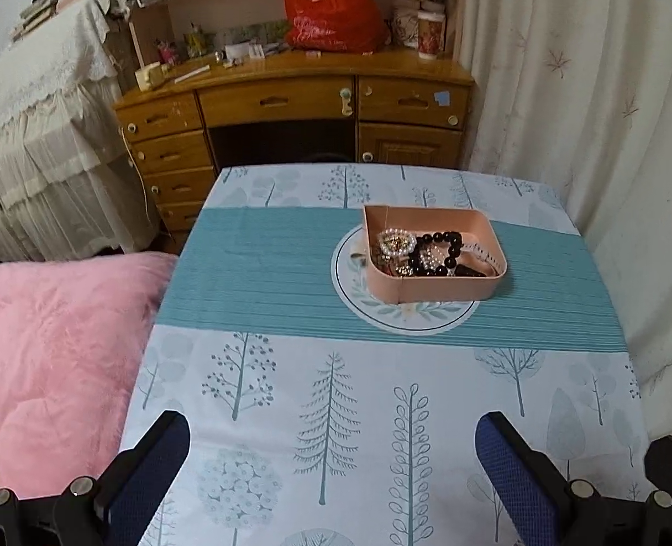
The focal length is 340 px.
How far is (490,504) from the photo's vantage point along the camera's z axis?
0.251 metres

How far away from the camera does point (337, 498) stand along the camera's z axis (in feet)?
0.878

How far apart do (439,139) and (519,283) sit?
0.728 metres

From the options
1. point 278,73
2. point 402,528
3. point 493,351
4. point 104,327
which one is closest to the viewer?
point 402,528

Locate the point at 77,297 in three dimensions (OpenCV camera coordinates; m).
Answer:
(-0.576, 0.033, 0.599)

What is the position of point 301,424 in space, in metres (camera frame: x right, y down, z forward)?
(-0.035, 0.151, 0.318)

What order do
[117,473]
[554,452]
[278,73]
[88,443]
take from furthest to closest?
[278,73] > [88,443] > [554,452] > [117,473]

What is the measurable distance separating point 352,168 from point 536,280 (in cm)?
36.6

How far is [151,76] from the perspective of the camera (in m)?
0.874

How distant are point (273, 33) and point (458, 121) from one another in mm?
878

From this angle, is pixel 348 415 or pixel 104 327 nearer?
pixel 348 415

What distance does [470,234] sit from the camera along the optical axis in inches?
19.04

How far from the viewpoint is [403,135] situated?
3.292 ft

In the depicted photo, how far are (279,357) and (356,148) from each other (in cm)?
87.3

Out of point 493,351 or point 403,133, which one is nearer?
point 493,351

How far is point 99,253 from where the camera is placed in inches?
52.94

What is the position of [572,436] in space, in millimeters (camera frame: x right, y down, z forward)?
(273, 174, 286)

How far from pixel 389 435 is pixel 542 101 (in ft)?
2.253

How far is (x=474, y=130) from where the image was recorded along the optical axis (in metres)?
0.908

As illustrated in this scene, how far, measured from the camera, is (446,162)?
3.462 ft

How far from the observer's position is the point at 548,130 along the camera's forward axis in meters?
0.578

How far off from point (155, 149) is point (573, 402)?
1339 mm

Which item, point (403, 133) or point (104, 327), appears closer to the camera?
point (104, 327)
